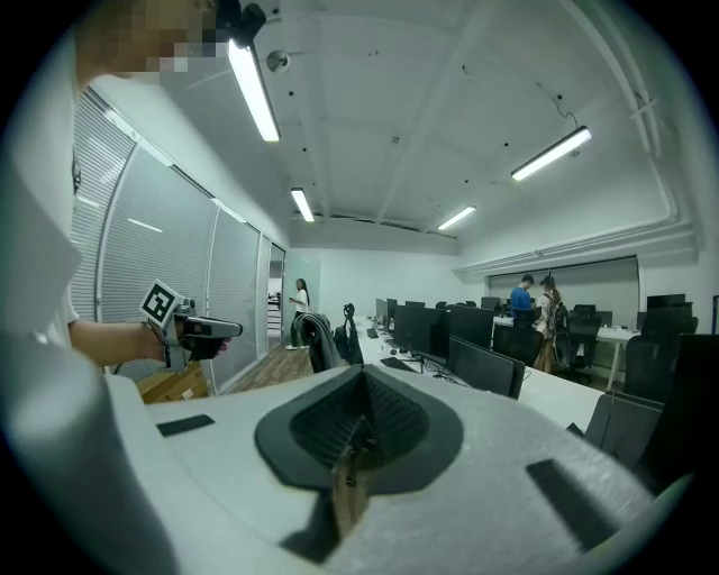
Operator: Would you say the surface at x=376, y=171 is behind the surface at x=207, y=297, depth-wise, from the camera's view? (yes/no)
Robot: Yes.
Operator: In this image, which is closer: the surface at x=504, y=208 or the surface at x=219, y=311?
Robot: The surface at x=219, y=311.
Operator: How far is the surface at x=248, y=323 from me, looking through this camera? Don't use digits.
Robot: Two hundred fifty centimetres.
